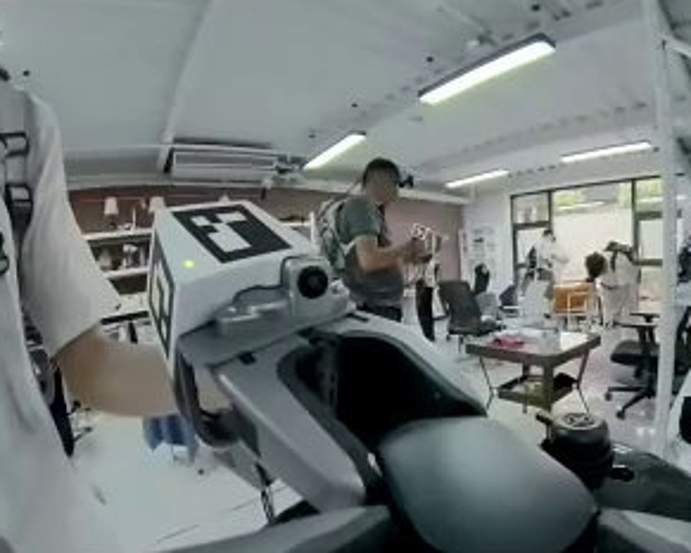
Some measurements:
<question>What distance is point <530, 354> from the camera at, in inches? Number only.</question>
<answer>62.4</answer>
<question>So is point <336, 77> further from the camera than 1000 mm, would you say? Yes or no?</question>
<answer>yes</answer>
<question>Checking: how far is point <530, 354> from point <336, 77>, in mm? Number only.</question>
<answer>3034</answer>
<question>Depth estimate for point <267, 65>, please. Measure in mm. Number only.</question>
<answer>3116</answer>
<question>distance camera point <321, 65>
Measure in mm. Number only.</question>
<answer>3140</answer>
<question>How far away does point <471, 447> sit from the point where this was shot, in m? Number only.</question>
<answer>0.112</answer>
